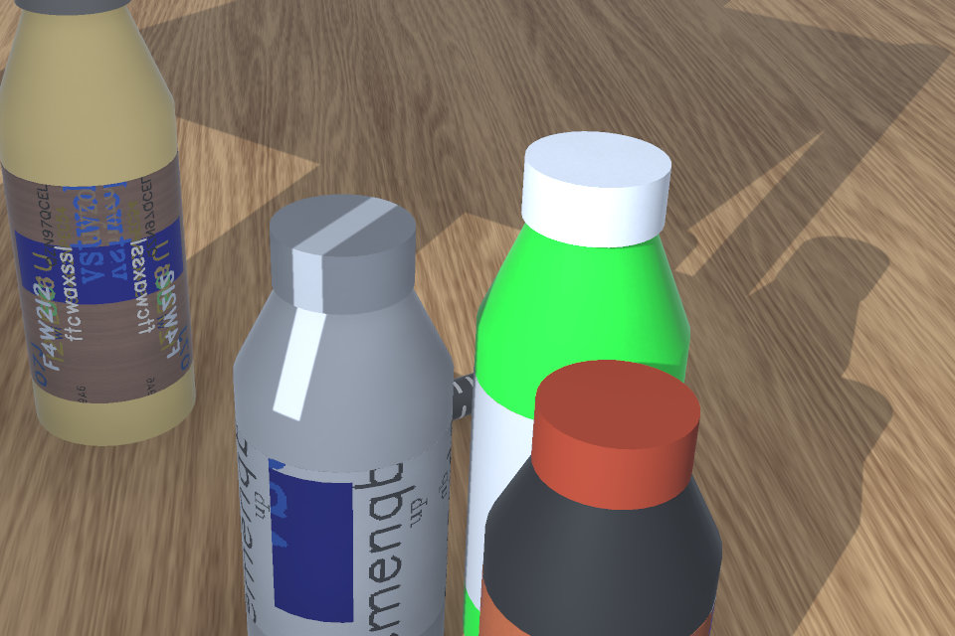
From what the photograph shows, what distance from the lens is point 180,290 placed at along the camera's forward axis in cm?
39.2

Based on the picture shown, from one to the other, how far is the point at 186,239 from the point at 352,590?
25.6cm

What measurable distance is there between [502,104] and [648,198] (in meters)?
0.403

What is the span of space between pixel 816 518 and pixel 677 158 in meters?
0.264

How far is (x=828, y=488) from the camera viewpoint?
0.393 meters

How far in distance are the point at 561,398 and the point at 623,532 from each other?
1.03 inches

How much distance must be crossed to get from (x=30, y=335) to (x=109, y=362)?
0.026 meters

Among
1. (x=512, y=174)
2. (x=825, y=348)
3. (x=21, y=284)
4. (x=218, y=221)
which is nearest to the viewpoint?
(x=21, y=284)

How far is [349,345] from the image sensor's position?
0.272 metres

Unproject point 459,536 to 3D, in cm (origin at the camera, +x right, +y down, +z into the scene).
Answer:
(-0.5, 6.0, 36.7)

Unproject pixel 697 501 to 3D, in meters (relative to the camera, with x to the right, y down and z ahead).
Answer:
(0.041, 0.034, 0.250)

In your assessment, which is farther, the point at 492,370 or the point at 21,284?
the point at 21,284

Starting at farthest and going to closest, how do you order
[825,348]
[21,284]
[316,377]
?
1. [825,348]
2. [21,284]
3. [316,377]

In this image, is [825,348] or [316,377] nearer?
[316,377]

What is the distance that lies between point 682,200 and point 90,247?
11.12 inches

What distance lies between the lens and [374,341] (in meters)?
0.273

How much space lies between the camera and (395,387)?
27.5 cm

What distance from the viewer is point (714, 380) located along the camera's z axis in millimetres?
443

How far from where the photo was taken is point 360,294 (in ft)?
0.880

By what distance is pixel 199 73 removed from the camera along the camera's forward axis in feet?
2.244

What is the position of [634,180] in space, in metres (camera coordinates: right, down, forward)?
(0.031, -0.027, 0.266)

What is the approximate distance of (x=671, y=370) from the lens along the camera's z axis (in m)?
0.283

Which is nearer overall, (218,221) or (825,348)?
(825,348)
